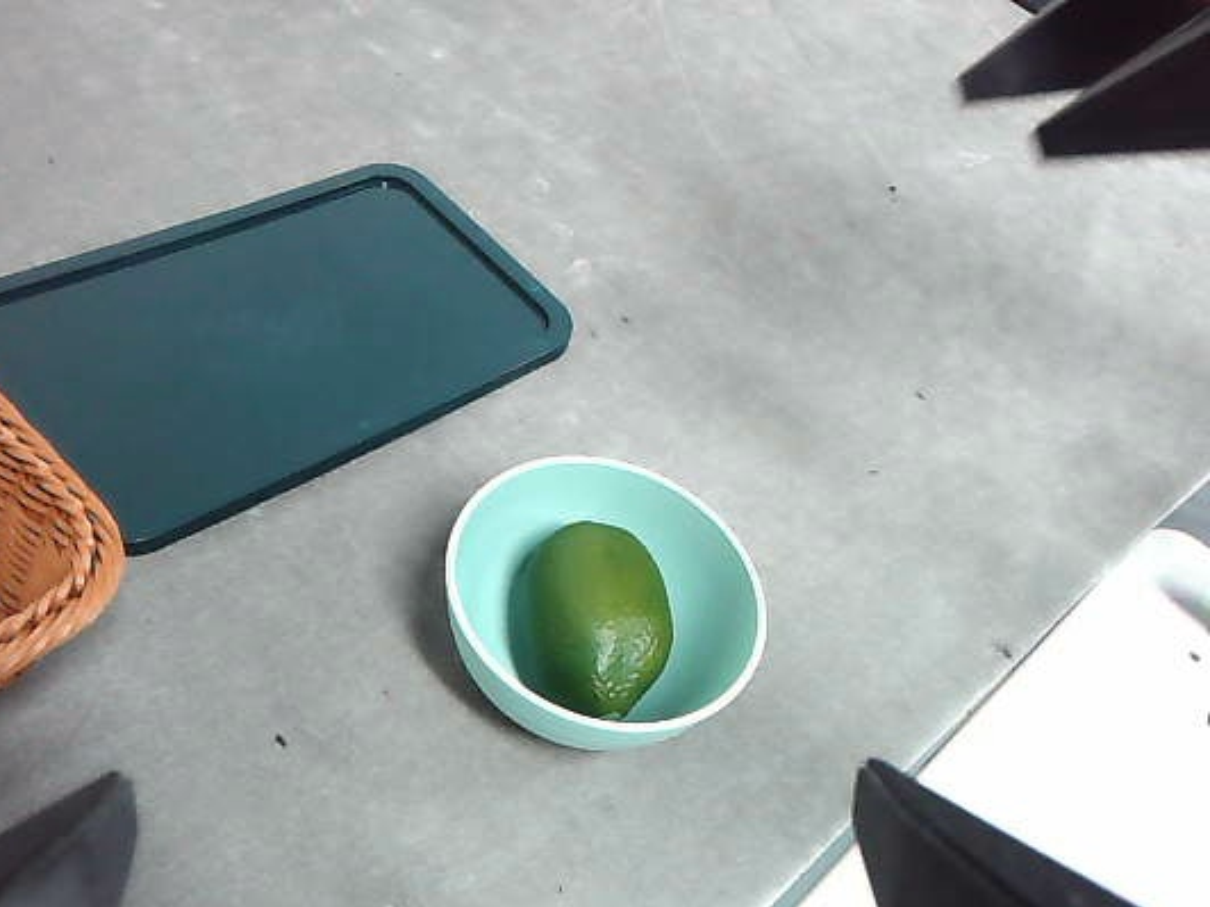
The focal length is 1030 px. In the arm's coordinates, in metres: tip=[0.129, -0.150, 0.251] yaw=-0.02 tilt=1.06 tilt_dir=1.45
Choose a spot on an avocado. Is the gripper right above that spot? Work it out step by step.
Avocado: pixel (594, 617)
Spot straight below the gripper: below the image
Gap right in the image ≈ 0.068 m
Gap up in the image ≈ 0.168 m
Image right, in the arm's axes = (cos(yaw), sin(yaw)) = (cos(-0.02), sin(-0.02)) = (1.000, -0.020)
Image up, in the arm's axes = (-sin(yaw), cos(yaw)) = (0.020, 1.000)
Move = gap right * image right + gap up * image up = 0.068 * (1.000, -0.020) + 0.168 * (0.020, 1.000) = (0.071, 0.167) m
Target = tip + move = (0.129, -0.150) + (0.071, 0.167) = (0.200, 0.017) m
Distance to move = sqrt(0.071^2 + 0.167^2) = 0.181 m
Lined up (within 0.02 m)? 0.181 >= 0.02, so no
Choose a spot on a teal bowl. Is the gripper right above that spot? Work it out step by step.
Teal bowl: pixel (483, 548)
Spot straight below the gripper: below the image
Gap right in the image ≈ 0.027 m
Gap up in the image ≈ 0.205 m
Image right, in the arm's axes = (cos(yaw), sin(yaw)) = (cos(-0.02), sin(-0.02)) = (1.000, -0.020)
Image up, in the arm's axes = (-sin(yaw), cos(yaw)) = (0.020, 1.000)
Move = gap right * image right + gap up * image up = 0.027 * (1.000, -0.020) + 0.205 * (0.020, 1.000) = (0.031, 0.204) m
Target = tip + move = (0.129, -0.150) + (0.031, 0.204) = (0.160, 0.054) m
Distance to move = sqrt(0.031^2 + 0.204^2) = 0.206 m
Lined up (within 0.02 m)? 0.206 >= 0.02, so no
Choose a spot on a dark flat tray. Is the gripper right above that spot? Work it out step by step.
Dark flat tray: pixel (244, 342)
Spot straight below the gripper: below the image
Gap right in the image ≈ -0.085 m
Gap up in the image ≈ 0.332 m
Image right, in the arm's axes = (cos(yaw), sin(yaw)) = (cos(-0.02), sin(-0.02)) = (1.000, -0.020)
Image up, in the arm's axes = (-sin(yaw), cos(yaw)) = (0.020, 1.000)
Move = gap right * image right + gap up * image up = -0.085 * (1.000, -0.020) + 0.332 * (0.020, 1.000) = (-0.078, 0.334) m
Target = tip + move = (0.129, -0.150) + (-0.078, 0.334) = (0.051, 0.184) m
Distance to move = sqrt((-0.078)^2 + 0.334^2) = 0.343 m
Lined up (within 0.02 m)? 0.343 >= 0.02, so no
